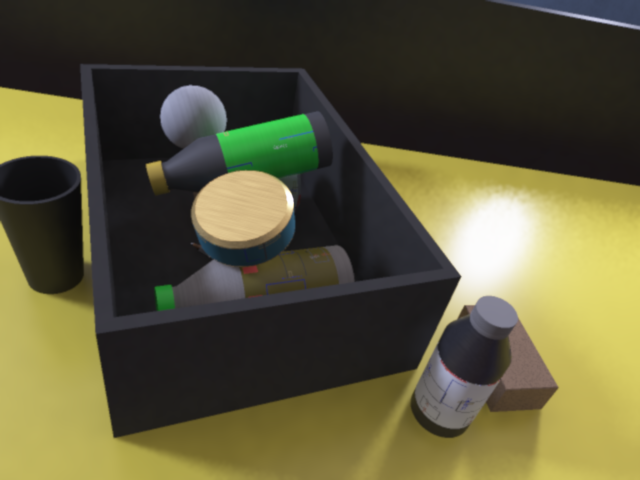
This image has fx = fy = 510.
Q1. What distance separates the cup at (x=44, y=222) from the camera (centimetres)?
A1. 40.6

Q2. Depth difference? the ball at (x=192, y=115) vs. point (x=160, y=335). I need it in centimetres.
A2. 18.5

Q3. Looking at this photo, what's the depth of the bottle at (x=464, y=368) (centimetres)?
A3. 36.8

